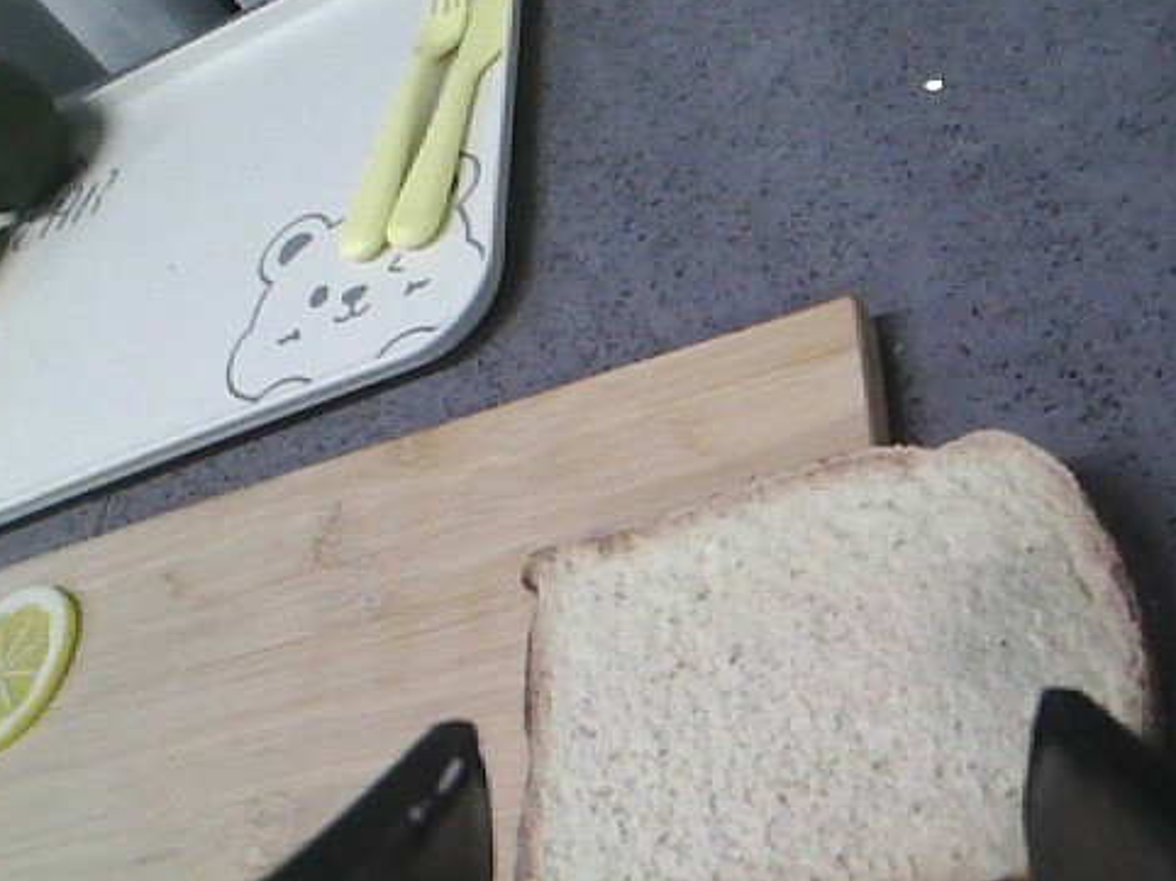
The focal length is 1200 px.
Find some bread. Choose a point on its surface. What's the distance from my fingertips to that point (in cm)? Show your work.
Where the fingertips would meet: pixel (774, 796), depth: about 11.7 cm
Bread: pixel (786, 679), depth: about 25.6 cm
Ahead = object depth - fingertip depth = 25.6 - 11.7 = 13.9 cm
Right of the fingertips: about 0.6 cm
Down from the fingertips: about 1.3 cm
Total distance = sqrt(ahead^2 + right^2 + down^2) = sqrt(13.9^2 + 0.6^2 + 1.3^2) = 14.0 cm
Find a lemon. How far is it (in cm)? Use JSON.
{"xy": [23, 640], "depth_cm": 39.4}
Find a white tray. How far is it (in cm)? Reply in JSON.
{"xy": [135, 311], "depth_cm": 51.0}
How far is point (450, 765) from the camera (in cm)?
10.1
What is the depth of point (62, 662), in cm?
38.2
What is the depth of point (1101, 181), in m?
0.334
